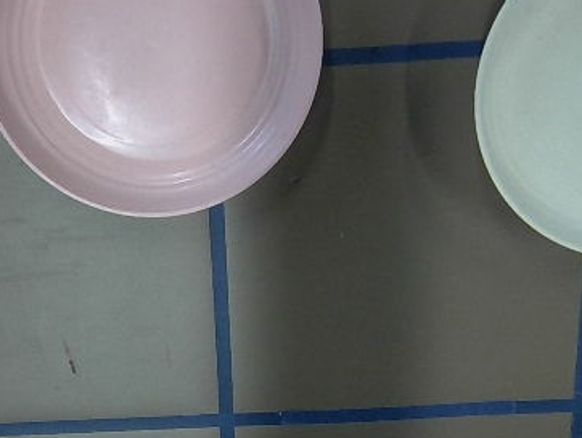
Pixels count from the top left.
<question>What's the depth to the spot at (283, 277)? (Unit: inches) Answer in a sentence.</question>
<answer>I'd estimate 19.8 inches.</answer>
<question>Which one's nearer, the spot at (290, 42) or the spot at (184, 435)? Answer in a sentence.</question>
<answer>The spot at (290, 42) is in front.</answer>
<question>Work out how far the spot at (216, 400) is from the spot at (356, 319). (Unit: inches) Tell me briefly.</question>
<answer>Straight line: 4.5 inches.</answer>
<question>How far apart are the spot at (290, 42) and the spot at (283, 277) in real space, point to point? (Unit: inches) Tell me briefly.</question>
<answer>approx 6.0 inches</answer>
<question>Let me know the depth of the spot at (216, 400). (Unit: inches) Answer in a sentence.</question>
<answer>I'd estimate 20.6 inches.</answer>
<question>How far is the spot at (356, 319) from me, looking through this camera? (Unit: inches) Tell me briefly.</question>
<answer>About 20.2 inches.</answer>
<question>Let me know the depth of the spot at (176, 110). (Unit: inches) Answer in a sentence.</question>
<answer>The spot at (176, 110) sits about 18.4 inches away.</answer>
